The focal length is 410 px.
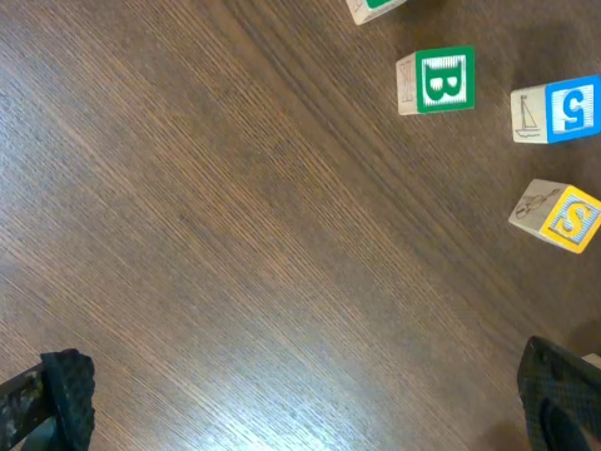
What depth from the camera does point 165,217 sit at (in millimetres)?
239

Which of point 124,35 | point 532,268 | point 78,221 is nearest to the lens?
point 124,35

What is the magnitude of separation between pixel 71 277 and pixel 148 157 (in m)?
0.088

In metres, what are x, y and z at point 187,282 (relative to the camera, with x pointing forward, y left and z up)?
(0.249, 0.070, -0.035)

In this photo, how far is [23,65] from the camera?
21.5 centimetres

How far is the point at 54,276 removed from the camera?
0.792ft

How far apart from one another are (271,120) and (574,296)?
229 millimetres

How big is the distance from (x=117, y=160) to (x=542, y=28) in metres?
0.254

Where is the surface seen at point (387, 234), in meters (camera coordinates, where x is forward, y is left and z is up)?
(0.252, -0.053, -0.006)

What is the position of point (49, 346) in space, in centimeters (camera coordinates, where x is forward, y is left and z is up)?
(25.1, 15.8, -7.6)

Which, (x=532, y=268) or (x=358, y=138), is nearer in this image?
(x=358, y=138)

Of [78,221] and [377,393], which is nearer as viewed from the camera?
[78,221]

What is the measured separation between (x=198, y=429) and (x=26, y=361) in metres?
0.118

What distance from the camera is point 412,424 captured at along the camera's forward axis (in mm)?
284

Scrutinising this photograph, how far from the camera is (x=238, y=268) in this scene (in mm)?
249

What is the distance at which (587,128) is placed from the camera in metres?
0.215

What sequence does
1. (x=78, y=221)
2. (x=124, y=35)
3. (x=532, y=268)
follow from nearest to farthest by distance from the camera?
(x=124, y=35) < (x=78, y=221) < (x=532, y=268)

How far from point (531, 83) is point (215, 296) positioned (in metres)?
0.227

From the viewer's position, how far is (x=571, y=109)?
0.212m

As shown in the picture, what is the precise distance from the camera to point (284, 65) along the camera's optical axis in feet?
0.739

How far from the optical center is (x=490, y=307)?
26.8 cm

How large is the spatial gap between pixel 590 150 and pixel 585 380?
234mm

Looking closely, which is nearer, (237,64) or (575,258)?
(237,64)
